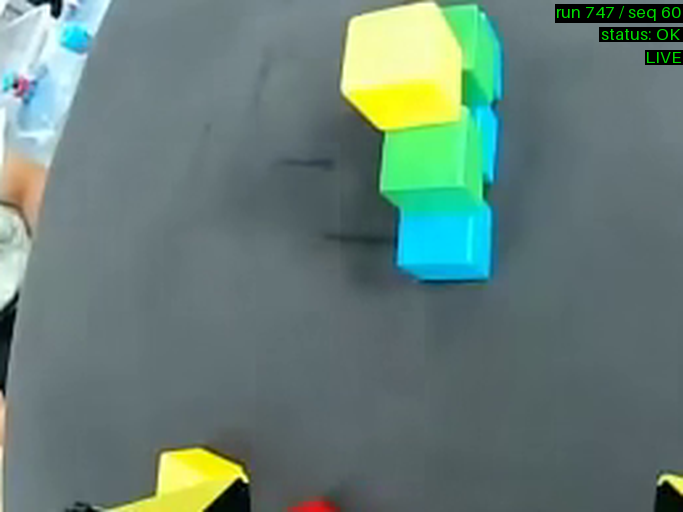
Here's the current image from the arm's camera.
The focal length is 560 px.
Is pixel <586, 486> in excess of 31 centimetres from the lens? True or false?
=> false
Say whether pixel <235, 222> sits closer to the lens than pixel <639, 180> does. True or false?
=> false
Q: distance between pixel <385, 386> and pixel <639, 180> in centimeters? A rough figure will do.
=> 14 centimetres
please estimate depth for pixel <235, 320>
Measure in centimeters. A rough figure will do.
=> 28 centimetres
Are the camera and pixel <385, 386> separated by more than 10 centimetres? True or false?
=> true
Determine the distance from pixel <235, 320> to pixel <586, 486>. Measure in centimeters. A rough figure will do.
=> 18 centimetres
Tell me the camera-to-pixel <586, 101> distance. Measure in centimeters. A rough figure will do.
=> 22 centimetres
